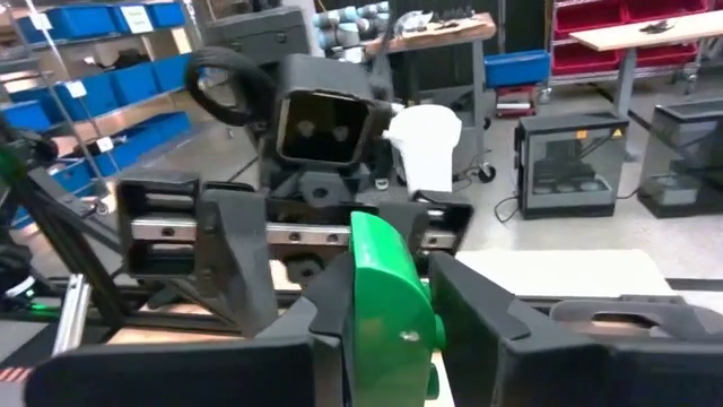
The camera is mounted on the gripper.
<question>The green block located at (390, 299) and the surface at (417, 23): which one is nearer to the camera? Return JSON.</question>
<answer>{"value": "green block located at (390, 299)"}</answer>
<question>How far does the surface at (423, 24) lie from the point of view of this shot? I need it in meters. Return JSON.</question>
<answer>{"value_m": 2.229}</answer>
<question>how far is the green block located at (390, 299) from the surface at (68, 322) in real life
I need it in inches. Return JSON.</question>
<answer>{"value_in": 23.1}</answer>
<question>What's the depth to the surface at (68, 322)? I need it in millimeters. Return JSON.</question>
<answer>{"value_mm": 483}</answer>
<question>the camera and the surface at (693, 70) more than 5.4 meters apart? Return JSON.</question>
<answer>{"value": false}</answer>
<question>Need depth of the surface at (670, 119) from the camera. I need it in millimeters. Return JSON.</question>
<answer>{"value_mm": 1669}</answer>
